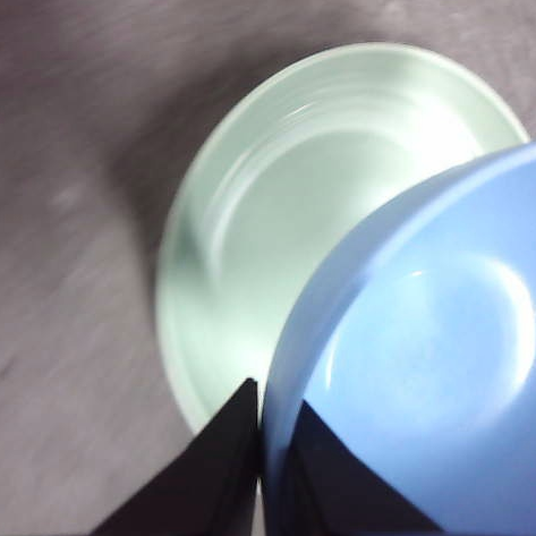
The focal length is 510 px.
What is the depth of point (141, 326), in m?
0.220
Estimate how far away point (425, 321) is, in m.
0.160
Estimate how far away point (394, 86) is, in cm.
23.4
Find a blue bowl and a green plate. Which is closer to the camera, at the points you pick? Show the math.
Blue bowl: pixel (451, 339), depth ≈ 16.3 cm
Green plate: pixel (357, 121), depth ≈ 23.7 cm
Depths: 16.3 < 23.7
Closer: blue bowl
